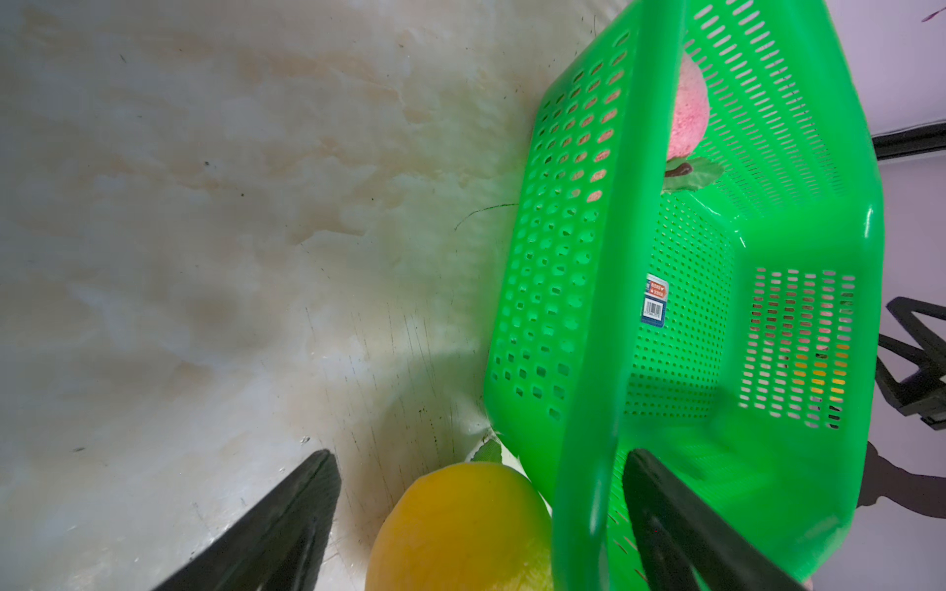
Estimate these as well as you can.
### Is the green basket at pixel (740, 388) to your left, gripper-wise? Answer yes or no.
No

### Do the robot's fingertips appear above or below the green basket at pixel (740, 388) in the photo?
Below

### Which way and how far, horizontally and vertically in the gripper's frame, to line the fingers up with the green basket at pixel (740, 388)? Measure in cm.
Right by 26.7cm, down by 14.9cm

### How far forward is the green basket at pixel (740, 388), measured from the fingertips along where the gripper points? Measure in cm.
Around 18.9cm

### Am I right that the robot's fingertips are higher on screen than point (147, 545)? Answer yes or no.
Yes

